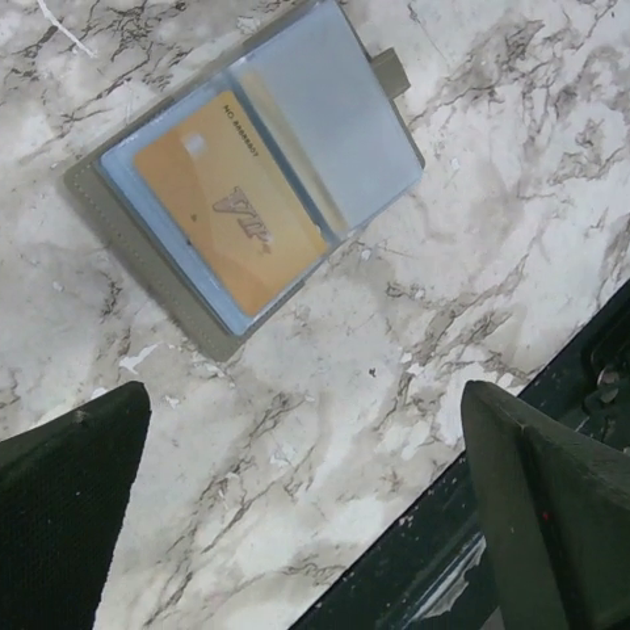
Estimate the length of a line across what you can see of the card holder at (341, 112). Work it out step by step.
Actual span: about 14.9 cm
Edge pixels: (134, 274), (383, 86)
Span in pixels = sqrt((383 - 134)^2 + (274 - 86)^2) = 312 px
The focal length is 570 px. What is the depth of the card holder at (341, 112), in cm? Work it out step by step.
Distance = focal length * actual span / span in pixels = 570 * 14.9 / 312 = 27.2 cm
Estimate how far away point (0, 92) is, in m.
0.207
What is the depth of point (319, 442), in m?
0.307
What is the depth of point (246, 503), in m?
0.287
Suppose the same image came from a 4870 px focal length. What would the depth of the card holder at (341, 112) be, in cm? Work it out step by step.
Distance = focal length * actual span / span in pixels = 4870 * 14.9 / 312 = 232.6 cm
